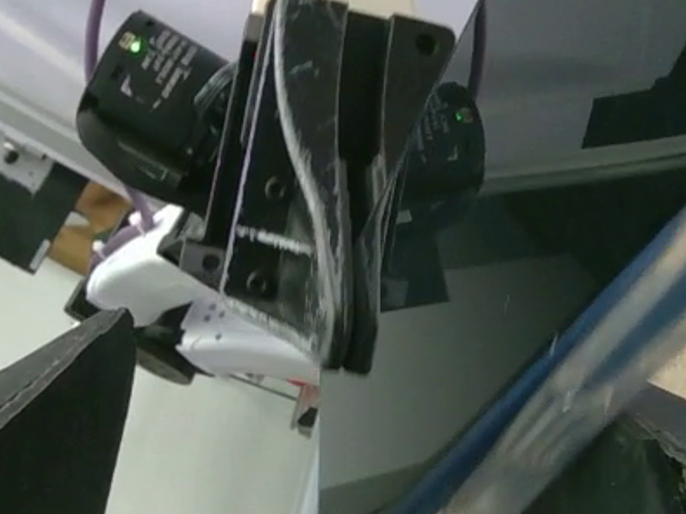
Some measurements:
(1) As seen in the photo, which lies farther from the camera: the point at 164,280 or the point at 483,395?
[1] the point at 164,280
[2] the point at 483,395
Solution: 1
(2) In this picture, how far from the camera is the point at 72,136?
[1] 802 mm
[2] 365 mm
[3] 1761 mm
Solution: 1
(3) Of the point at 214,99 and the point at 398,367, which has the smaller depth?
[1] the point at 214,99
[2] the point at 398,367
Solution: 2
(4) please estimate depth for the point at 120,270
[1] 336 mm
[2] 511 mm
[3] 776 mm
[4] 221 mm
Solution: 2
